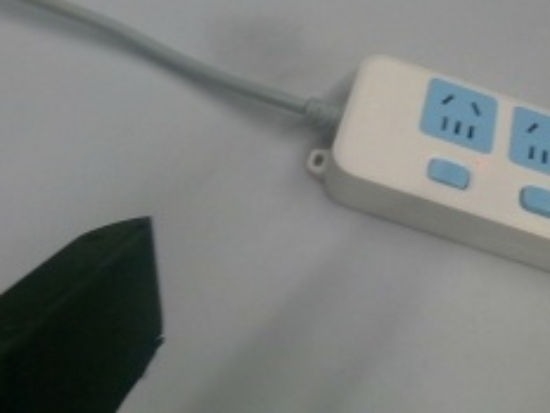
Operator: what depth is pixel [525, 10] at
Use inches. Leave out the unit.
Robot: 12.0
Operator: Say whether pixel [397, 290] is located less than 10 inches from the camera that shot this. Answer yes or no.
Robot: Yes
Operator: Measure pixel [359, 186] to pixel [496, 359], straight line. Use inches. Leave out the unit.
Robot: 3.7
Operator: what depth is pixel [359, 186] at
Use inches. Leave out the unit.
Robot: 8.5
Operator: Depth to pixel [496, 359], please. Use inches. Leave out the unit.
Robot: 8.1
